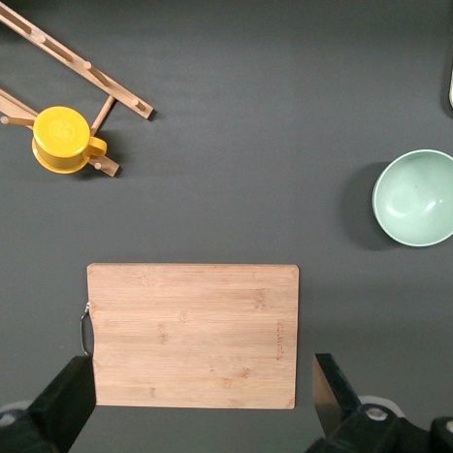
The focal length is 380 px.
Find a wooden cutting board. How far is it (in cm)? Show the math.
Location: (190, 335)
Endpoints: (94, 335), (296, 337)
Size in the image = √((296 - 94)² + (337 - 335)²) = 202 px
Physical size ≈ 32.7 cm
Distance from the camera = focal length · physical size / size in the image = 380 · 32.7 / 202 = 61.5 cm
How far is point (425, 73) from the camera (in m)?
0.553
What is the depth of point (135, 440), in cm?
64.1
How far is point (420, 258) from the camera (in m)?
0.586
